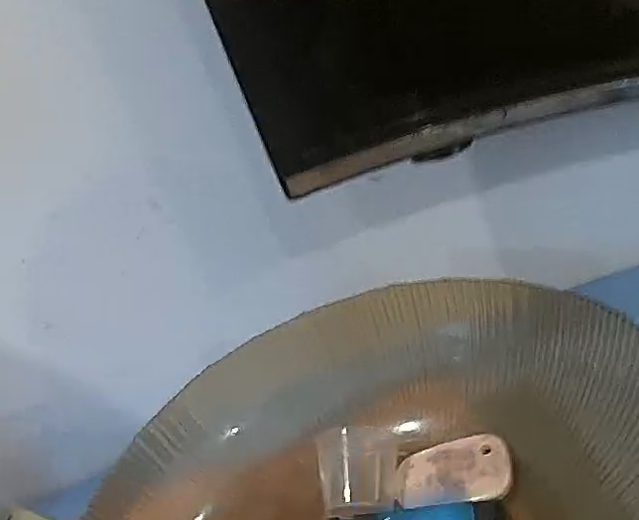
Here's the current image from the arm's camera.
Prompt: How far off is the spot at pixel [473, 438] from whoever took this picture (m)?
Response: It's 0.268 m away.

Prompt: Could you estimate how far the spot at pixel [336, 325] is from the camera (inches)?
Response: I'd say 11.9 in.

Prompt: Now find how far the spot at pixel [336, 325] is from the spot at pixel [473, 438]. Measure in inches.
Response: Estimated: 3.4 in.

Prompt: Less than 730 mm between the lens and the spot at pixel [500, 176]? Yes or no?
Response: yes

